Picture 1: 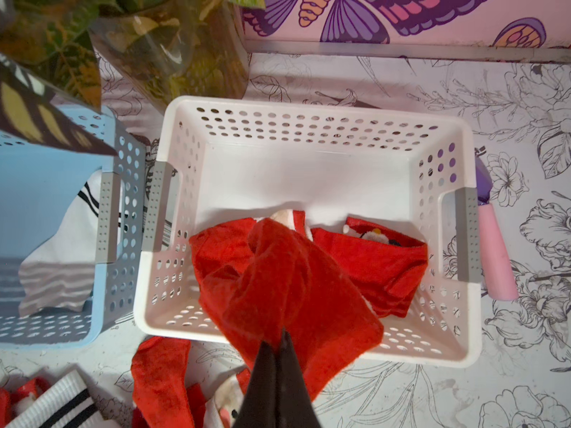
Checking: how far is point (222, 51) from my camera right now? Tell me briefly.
About 0.237 metres.
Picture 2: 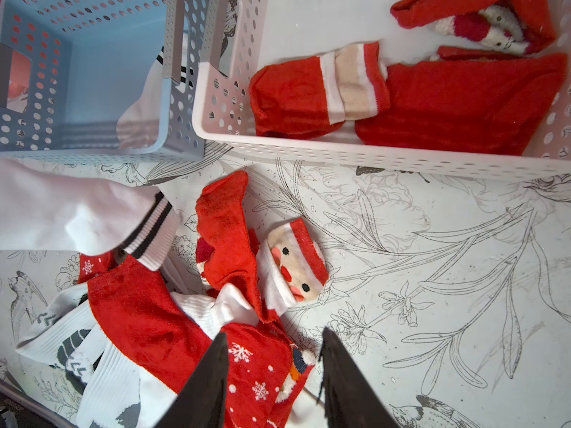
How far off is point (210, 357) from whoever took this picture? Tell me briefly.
0.079 metres or so.
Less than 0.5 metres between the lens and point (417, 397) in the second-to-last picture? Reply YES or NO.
YES.
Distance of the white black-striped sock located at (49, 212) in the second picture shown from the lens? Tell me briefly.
About 0.169 metres.
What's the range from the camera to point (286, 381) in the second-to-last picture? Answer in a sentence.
Its depth is about 0.070 metres.
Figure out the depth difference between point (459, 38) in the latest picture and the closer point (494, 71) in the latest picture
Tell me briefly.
Looks like 0.032 metres.
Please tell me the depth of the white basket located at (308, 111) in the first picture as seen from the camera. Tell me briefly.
Somewhere near 0.235 metres.
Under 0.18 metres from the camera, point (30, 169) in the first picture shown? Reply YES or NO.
NO.
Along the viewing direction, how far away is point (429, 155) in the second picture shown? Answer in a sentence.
The camera is 0.165 metres from point (429, 155) in the second picture shown.
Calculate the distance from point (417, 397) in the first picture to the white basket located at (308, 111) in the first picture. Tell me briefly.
Approximately 0.316 metres.
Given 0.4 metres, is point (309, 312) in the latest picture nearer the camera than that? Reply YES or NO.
YES.
